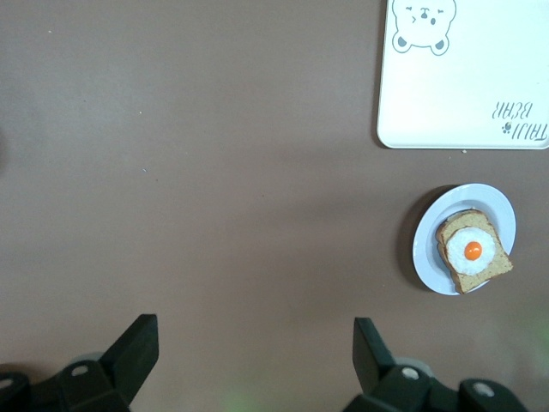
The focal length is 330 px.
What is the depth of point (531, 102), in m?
0.612
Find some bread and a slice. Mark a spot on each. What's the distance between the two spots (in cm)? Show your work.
Bread: at (472, 218), depth ≈ 61.4 cm
Slice: at (475, 257), depth ≈ 61.2 cm
Offset in the image plane ≈ 7.3 cm
Depth offset = 61.4 - 61.2 = 0.2 cm
Total distance = √(offset in the image plane² + depth offset²) = √(7.3² + 0.2²) = 7.3 cm
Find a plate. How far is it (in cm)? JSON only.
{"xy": [479, 196], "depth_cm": 60.2}
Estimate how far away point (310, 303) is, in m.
0.620
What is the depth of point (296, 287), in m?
0.607
